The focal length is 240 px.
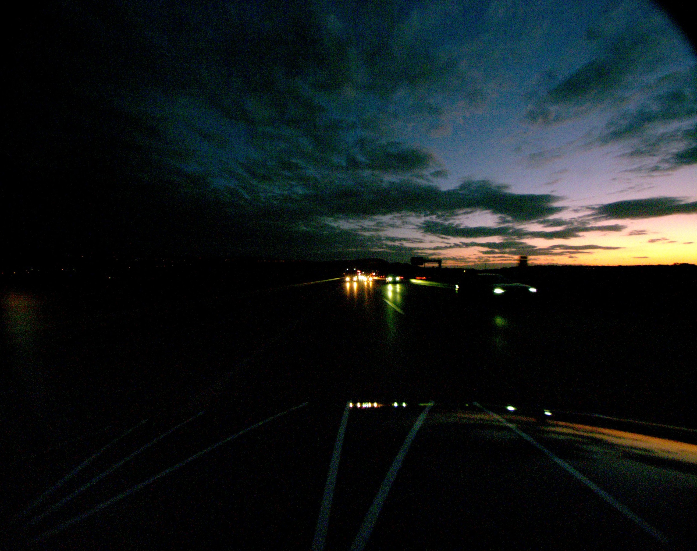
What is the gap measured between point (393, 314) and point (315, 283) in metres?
31.2

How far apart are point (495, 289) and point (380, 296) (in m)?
7.80

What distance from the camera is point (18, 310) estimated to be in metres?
19.3

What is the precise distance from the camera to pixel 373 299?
16.5 meters

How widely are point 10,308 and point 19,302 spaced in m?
2.22

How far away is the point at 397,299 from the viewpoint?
16074mm

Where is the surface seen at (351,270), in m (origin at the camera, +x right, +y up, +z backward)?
(0.35, 2.04, -65.46)

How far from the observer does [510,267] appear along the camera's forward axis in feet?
147

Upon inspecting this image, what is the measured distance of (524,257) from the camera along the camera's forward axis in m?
43.9

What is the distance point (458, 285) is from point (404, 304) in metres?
4.23

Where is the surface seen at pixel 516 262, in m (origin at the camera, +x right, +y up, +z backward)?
(30.26, 2.83, -44.29)

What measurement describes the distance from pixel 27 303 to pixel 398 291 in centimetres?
3192

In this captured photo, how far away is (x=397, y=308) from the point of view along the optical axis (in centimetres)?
1176

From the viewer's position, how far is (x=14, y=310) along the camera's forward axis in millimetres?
19336

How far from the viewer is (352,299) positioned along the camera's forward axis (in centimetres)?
1686

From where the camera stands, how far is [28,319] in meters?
16.2

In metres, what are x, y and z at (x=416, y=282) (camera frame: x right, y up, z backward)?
(10.53, -0.60, -38.84)
